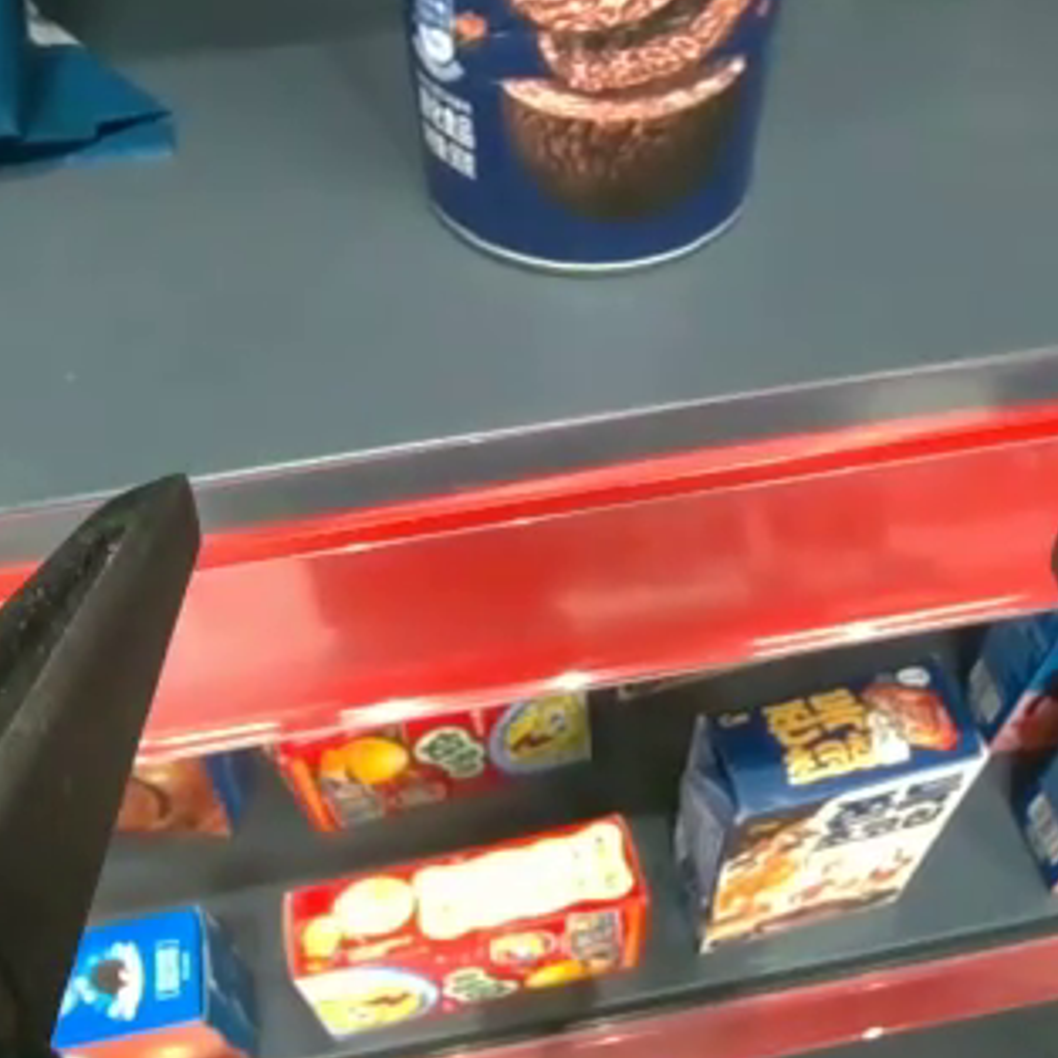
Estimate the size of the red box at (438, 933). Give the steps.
Actual size ~ 14.9 cm
Edge pixels: (290, 969), (642, 885)
Size in the image = sqrt((642 - 290)**2 + (969 - 885)**2) = 362 px
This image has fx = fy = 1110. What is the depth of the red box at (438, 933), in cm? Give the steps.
Depth = focal length * actual size / size in the image = 1110 * 14.9 / 362 = 45.7 cm
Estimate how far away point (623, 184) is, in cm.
19.2
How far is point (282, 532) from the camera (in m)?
0.180
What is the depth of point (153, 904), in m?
0.538
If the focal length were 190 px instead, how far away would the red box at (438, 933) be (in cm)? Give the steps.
Depth = focal length * actual size / size in the image = 190 * 14.9 / 362 = 7.8 cm
